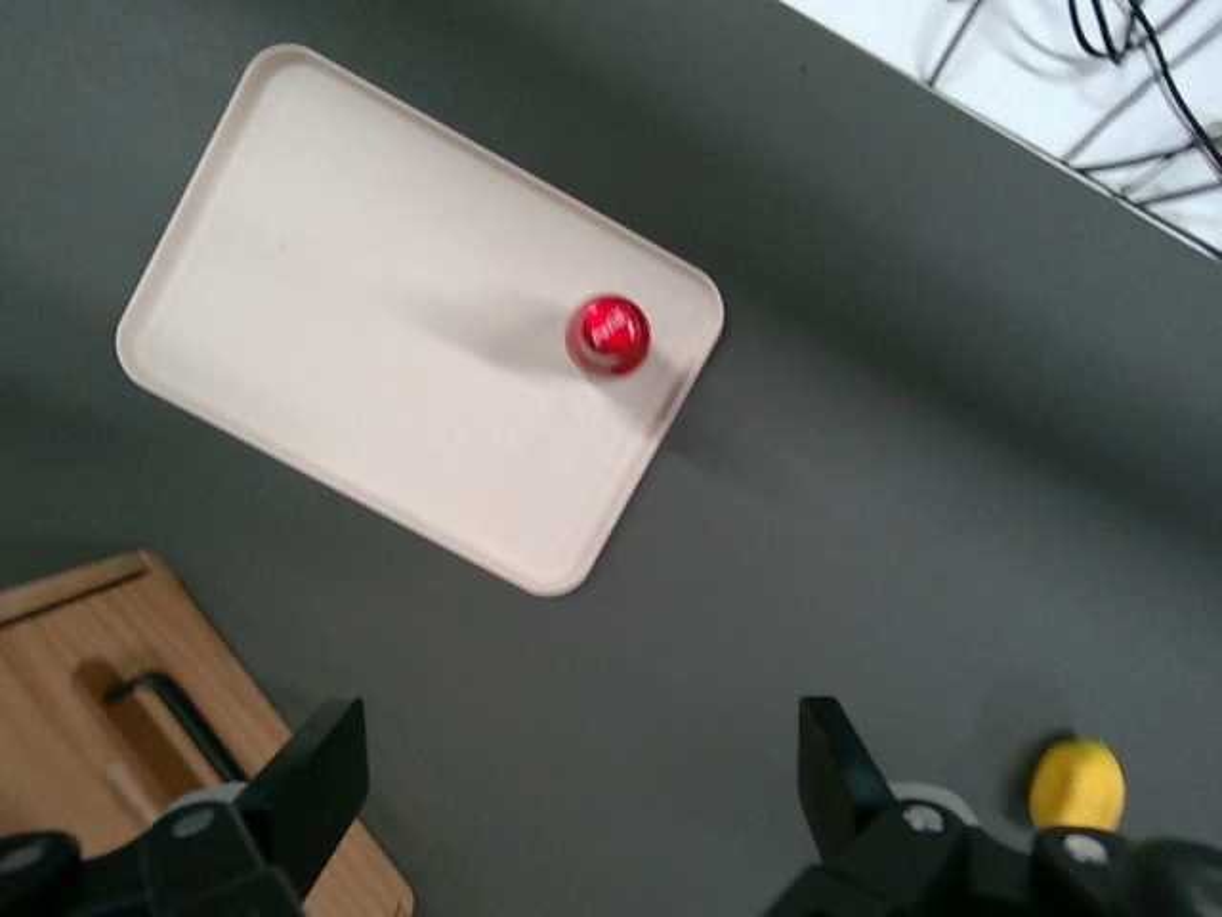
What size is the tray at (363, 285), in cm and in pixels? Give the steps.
Real size ≈ 38.7 cm
Edges: (183, 195), (653, 450)
Size in pixels = √((653 − 183)² + (450 − 195)²) = 535 px
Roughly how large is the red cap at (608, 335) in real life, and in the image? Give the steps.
Real size ≈ 5.2 cm
Edges: (568, 335), (650, 335)
Size in pixels = 650 − 568 = 82 px
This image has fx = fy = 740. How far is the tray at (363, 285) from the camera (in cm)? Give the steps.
Depth = focal length × real size ÷ size in pixels = 740 × 38.7 ÷ 535 = 53.5 cm
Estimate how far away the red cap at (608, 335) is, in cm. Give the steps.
Depth = focal length × real size ÷ size in pixels = 740 × 5.2 ÷ 82 = 46.9 cm
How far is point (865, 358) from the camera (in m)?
0.560
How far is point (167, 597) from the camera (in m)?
0.521
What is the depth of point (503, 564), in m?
0.558
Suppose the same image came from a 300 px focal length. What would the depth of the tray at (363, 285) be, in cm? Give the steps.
Depth = focal length × real size ÷ size in pixels = 300 × 38.7 ÷ 535 = 21.7 cm
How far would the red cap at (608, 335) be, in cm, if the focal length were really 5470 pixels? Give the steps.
Depth = focal length × real size ÷ size in pixels = 5470 × 5.2 ÷ 82 = 346.9 cm
